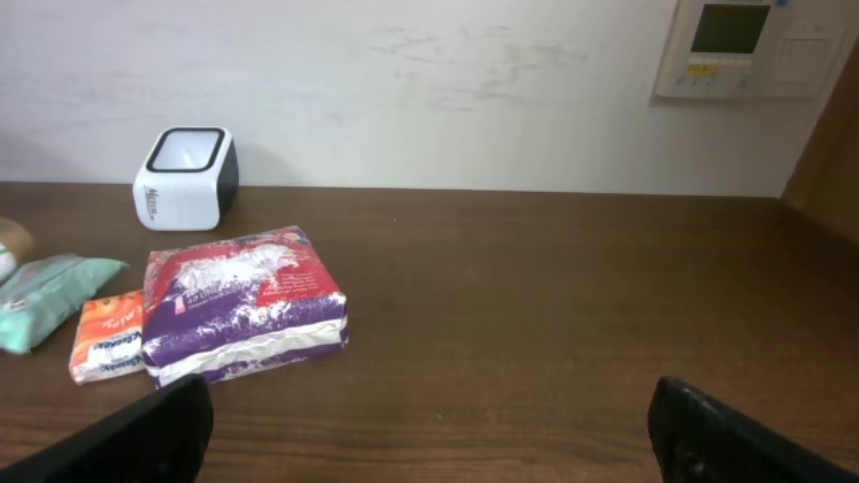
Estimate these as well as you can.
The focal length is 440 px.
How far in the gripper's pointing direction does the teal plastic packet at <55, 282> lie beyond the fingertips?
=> 9 inches
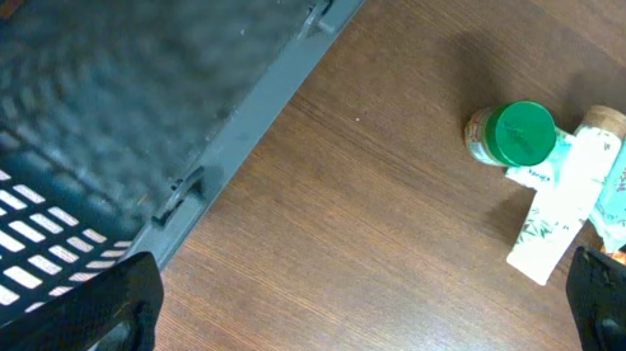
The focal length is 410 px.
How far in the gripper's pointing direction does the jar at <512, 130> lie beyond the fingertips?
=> 12 inches
